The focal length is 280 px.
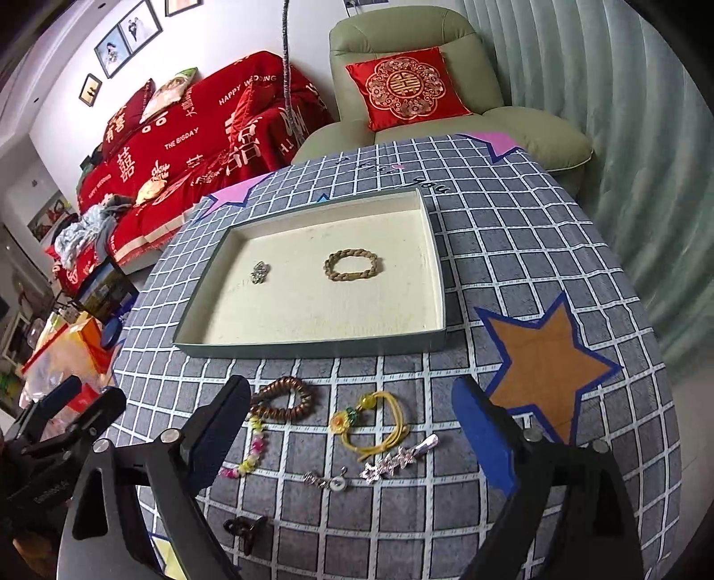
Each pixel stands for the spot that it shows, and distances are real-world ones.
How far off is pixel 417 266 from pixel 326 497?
235 millimetres

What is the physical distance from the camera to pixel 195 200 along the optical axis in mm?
1039

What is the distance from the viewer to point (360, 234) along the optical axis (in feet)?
1.104

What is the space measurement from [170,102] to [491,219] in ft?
6.305

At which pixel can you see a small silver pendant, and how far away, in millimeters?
[260,272], 335 millimeters

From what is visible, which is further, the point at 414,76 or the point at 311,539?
the point at 414,76

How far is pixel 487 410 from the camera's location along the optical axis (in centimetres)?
8.1

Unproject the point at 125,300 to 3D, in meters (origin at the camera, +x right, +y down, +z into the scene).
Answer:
(-0.646, -0.013, 0.597)

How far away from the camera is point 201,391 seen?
0.260 metres

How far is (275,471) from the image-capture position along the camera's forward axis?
19.4 cm

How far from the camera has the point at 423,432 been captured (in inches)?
7.33

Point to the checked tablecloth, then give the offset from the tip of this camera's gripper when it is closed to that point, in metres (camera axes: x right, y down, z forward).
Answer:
[513, 250], offset (0.182, -0.098, 0.134)

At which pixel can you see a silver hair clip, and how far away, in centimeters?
(397, 457), 17.7 centimeters

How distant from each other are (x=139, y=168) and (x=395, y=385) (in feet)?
7.417

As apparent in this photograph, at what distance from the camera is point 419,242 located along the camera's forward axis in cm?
30.4

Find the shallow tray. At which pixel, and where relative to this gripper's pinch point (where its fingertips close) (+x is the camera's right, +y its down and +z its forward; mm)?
(313,347), offset (-32, -1, 98)

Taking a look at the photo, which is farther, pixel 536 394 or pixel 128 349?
pixel 128 349

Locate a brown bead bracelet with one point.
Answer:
[282,398]

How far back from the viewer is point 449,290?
0.843 ft

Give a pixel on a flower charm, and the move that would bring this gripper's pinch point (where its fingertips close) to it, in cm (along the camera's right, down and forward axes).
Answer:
(373, 422), offset (1.8, 5.6, 7.4)

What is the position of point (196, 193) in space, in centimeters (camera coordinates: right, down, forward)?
(-69.0, -50.5, 102.8)

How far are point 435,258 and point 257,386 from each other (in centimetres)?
20.9

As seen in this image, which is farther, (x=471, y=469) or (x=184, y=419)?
(x=184, y=419)
